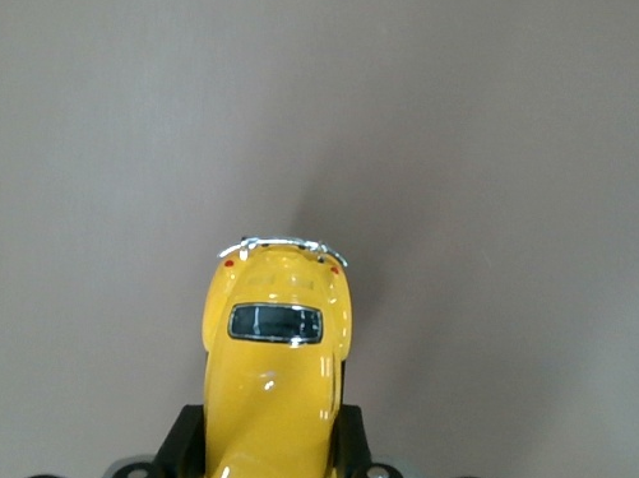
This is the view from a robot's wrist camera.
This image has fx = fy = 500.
### Order pixel (246,222) and pixel (291,423) by distance to the camera: which is closest?
pixel (291,423)

### Check whether the distance from the camera to pixel (603,389) is below 30 in. (yes/no)
yes

### How distant is pixel (283,431) from pixel (246,222)?
7.8 in

### Can you tell how far pixel (248,362) is from the camera?
5.3 in

### How far off is pixel (542,242) from whoever took this picture?
13.9 in

### Based on this photo, what's the distance between pixel (248,362) and pixel (542,242)?
11.2 in

### how far is it pixel (291,423) to pixel (603,389)
13.5 in

### Going by depth from the camera, is pixel (64,10) the nearer one relative to pixel (283,431)? (yes/no)
no

